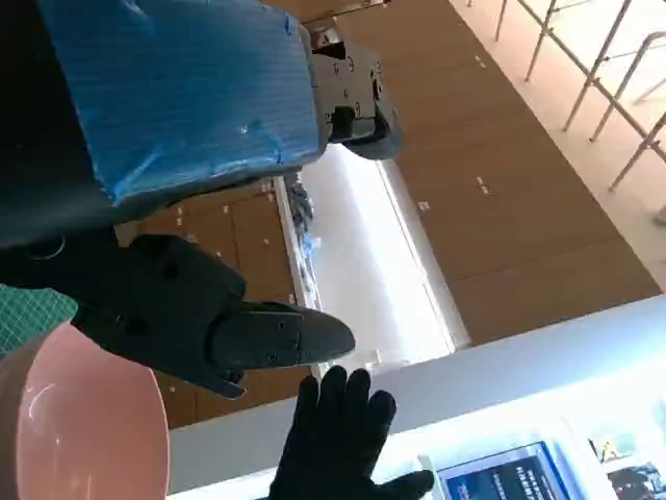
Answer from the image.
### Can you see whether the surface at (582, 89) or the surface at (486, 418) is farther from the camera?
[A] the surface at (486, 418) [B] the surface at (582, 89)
B

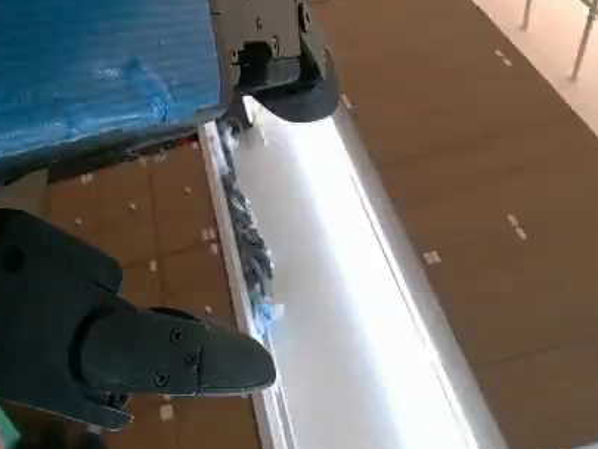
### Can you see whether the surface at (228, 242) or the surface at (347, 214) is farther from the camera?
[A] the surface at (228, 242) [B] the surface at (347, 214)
B

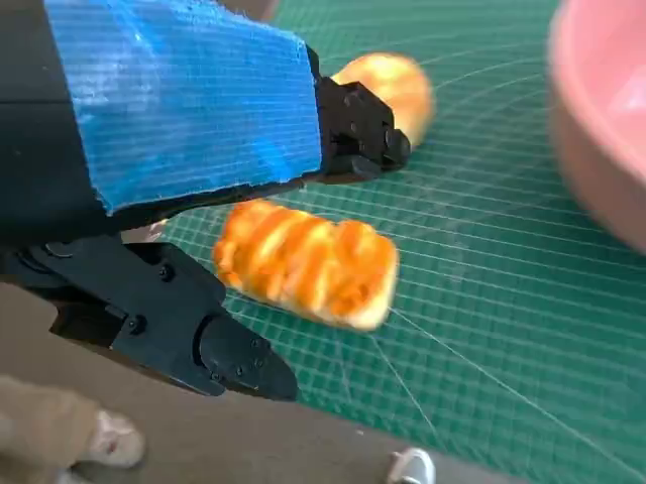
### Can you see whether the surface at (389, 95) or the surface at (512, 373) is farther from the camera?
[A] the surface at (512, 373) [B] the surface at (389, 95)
B

